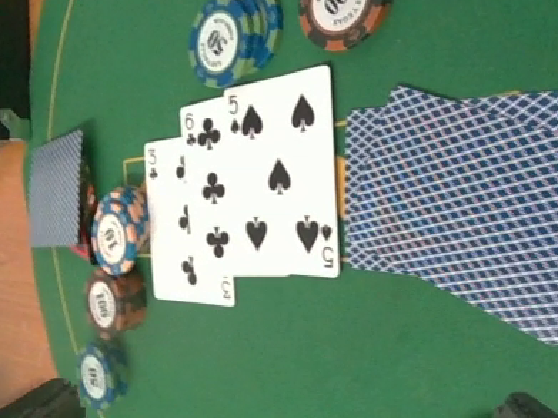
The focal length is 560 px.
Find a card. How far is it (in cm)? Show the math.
Pixel: (181, 277)
Edges: (184, 145), (194, 303)
Size in pixels = √((194 - 184)² + (303 - 145)²) = 158 px
True size ≈ 8.1 cm
Depth = focal length × true size / size in pixels = 560 × 8.1 / 158 = 28.7 cm
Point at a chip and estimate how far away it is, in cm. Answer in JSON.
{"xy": [344, 3], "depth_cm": 20.8}
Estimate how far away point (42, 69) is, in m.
0.381
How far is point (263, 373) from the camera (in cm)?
25.9
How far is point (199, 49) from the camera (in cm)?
25.8
